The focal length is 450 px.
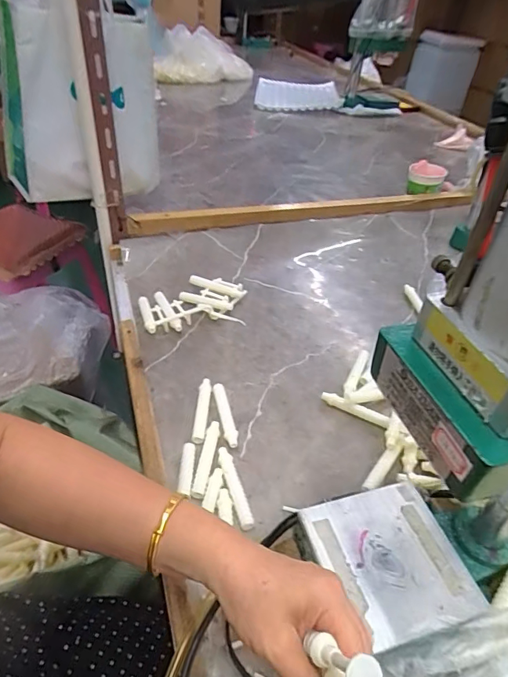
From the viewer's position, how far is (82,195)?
767mm

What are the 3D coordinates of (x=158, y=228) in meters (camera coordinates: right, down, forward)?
(-0.177, -0.203, 0.827)

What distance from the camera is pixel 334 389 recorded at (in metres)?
0.587

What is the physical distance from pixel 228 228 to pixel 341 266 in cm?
23.5

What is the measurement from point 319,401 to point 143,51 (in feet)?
1.950

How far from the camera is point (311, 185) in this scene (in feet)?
3.460

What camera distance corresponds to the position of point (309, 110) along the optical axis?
60.79 inches

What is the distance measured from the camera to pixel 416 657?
0.339m

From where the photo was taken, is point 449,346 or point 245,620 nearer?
point 449,346

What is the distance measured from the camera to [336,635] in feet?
0.870

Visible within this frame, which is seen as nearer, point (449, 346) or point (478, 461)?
point (478, 461)

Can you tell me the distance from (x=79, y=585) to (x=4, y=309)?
0.575m

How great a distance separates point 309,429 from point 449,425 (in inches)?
13.80

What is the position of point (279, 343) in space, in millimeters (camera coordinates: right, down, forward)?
(39, 7, 670)

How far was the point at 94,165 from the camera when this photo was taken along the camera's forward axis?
738 millimetres

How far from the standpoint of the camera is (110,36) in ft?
2.206

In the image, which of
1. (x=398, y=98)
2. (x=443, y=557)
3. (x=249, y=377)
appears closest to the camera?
(x=443, y=557)

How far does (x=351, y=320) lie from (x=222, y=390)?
0.269m

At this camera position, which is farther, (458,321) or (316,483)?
(316,483)

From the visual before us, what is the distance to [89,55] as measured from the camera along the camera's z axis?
2.103 feet

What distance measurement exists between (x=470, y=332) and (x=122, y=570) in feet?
1.795

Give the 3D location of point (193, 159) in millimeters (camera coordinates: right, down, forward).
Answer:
(-152, -455, 1134)

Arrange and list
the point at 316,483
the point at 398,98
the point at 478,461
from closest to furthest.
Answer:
the point at 478,461
the point at 316,483
the point at 398,98
